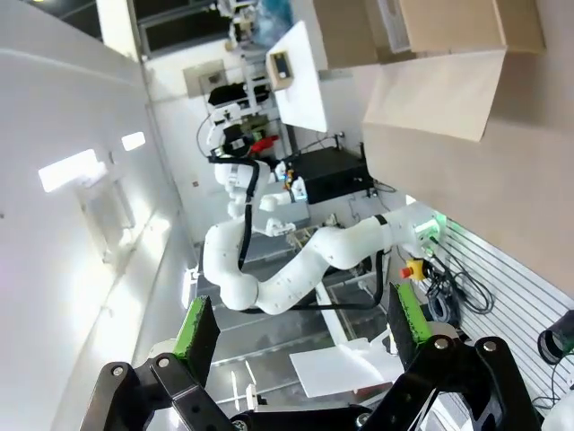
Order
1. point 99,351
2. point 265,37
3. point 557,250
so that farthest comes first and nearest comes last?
point 265,37
point 99,351
point 557,250

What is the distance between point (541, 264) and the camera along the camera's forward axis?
0.437m

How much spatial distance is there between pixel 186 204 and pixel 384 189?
15.623 ft

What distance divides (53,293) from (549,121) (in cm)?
243.7

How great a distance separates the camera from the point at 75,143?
8.292 ft

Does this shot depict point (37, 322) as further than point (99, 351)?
No

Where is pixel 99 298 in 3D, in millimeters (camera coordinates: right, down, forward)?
(-1534, 607, 2329)

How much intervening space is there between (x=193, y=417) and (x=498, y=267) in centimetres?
86.5

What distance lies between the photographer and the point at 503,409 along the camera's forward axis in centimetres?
6.5

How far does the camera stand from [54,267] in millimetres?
1831

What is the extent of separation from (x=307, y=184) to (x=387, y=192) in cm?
74.3

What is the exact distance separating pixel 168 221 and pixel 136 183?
1.200 meters

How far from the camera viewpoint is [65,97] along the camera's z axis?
241.5 cm

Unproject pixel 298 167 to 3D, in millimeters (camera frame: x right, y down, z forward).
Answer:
(105, -530, 3039)

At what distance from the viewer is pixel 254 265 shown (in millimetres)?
5741

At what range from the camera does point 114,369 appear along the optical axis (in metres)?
0.095

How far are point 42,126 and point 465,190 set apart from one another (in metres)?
2.738

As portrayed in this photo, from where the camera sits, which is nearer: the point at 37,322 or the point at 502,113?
the point at 502,113

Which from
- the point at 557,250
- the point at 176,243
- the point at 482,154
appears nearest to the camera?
the point at 557,250

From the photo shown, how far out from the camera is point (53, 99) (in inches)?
85.22

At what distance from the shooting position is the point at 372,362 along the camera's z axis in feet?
3.782

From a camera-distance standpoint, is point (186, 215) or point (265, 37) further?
point (186, 215)

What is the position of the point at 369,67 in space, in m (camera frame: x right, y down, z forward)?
(0.234, -0.445, 0.843)
